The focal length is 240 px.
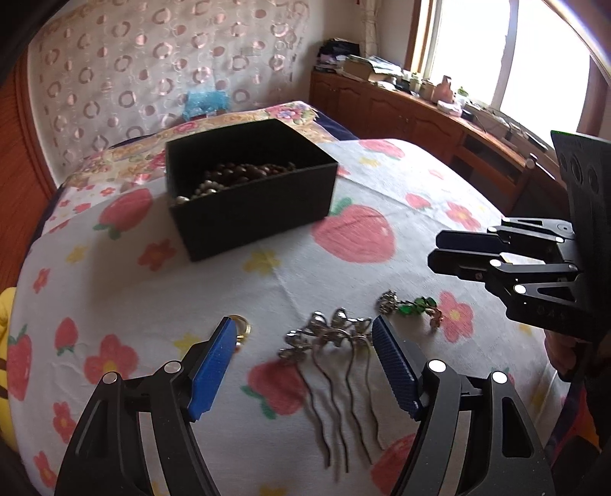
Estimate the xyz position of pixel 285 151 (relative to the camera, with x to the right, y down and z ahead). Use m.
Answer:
(-0.021, -0.116, 0.233)

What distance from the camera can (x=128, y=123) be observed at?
120.0 centimetres

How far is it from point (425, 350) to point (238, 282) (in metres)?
0.139

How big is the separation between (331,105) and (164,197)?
1940mm

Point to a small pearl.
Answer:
(241, 329)

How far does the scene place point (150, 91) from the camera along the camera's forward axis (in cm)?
113.0

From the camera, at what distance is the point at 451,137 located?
959mm

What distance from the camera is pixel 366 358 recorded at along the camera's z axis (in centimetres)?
13.3

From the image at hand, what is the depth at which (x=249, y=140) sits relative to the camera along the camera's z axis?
0.231 meters

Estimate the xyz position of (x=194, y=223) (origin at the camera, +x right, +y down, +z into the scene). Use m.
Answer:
(-0.072, -0.024, 0.140)

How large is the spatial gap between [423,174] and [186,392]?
0.357 m

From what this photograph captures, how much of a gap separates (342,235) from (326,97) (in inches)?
79.80

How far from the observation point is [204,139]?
8.08 inches

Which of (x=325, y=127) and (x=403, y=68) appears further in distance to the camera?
(x=403, y=68)

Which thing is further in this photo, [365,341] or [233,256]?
[233,256]

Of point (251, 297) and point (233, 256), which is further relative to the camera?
point (233, 256)

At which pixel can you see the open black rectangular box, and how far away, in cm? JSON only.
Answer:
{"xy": [252, 214], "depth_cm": 16.2}

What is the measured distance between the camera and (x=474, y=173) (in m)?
1.159

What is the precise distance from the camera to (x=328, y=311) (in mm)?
152
